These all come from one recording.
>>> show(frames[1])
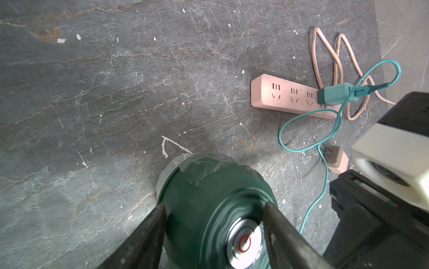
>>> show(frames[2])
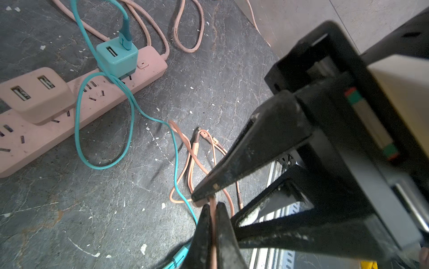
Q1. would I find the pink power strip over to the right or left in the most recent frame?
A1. Left.

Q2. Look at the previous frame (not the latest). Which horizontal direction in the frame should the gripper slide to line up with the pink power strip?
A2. Right.

